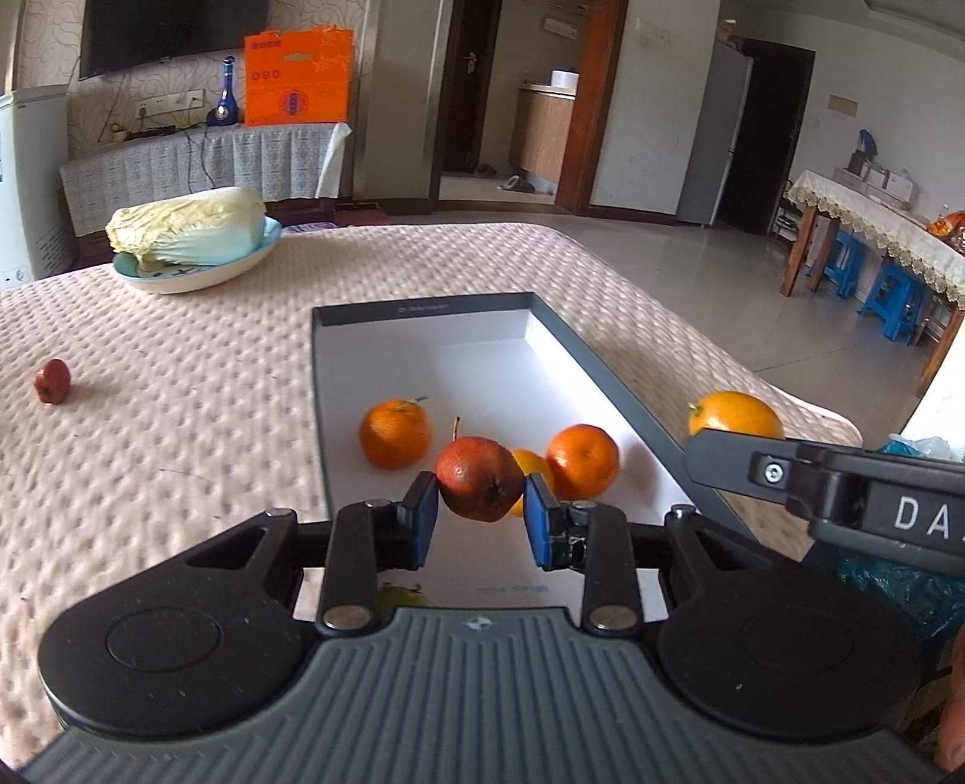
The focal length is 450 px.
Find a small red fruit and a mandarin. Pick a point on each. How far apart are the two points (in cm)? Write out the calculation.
Small red fruit: at (480, 479), depth ≈ 14.2 cm
Mandarin: at (395, 432), depth ≈ 22.4 cm
Gap across the image ≈ 4.3 cm
Depth gap = 22.4 - 14.2 = 8.2 cm
Straight-line distance = √(gap across the image² + depth gap²) = √(4.3² + 8.2²) = 9.3 cm
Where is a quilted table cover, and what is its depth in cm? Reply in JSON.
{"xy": [181, 385], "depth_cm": 27.1}
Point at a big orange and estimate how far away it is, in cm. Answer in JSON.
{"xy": [734, 412], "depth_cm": 13.8}
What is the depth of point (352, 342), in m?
0.313
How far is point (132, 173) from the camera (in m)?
1.191
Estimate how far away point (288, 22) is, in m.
1.385
